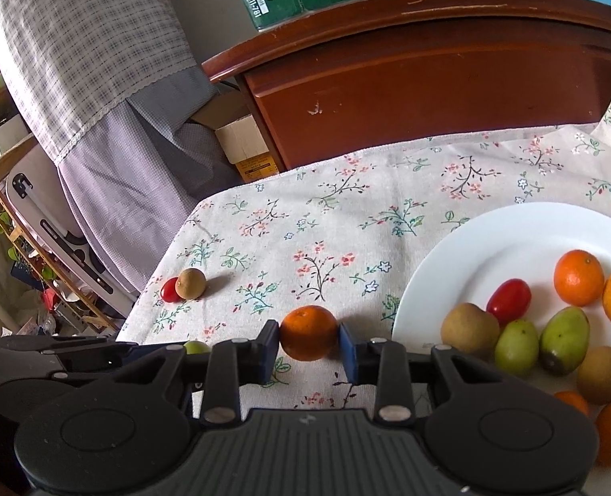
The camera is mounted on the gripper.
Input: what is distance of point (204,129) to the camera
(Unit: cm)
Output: Approximately 47.9 cm
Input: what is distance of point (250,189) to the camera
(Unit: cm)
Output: Approximately 35.2 cm
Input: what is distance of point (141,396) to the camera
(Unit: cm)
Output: Approximately 5.6 cm
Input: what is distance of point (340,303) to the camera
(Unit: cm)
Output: Approximately 19.1 cm
